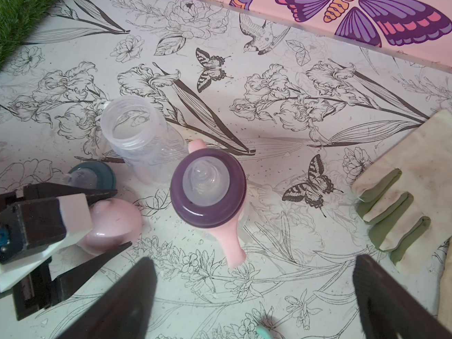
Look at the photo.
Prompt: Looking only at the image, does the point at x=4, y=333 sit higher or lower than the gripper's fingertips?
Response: The point at x=4, y=333 is lower in the image.

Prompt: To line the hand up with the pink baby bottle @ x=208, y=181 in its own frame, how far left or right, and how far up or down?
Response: To center the pink baby bottle @ x=208, y=181 on the tool axis, the gripper moves 1.5 inches to the left and 1.1 inches down.

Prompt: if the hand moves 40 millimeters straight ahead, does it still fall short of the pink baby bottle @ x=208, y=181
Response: yes

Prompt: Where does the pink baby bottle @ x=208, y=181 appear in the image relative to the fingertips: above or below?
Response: The pink baby bottle @ x=208, y=181 appears above the fingertips in the image.

